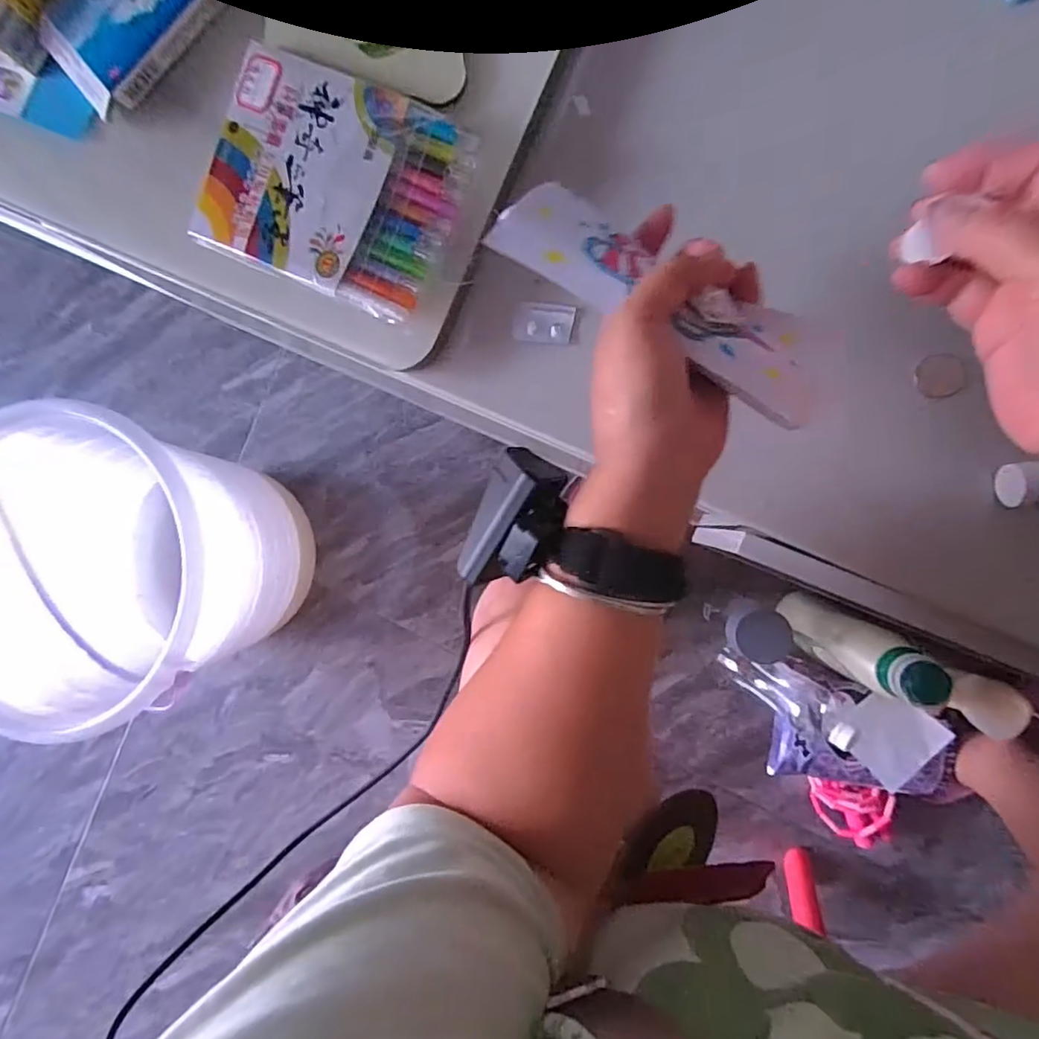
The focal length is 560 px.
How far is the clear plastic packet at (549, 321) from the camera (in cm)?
35.2
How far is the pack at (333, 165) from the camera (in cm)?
33.7
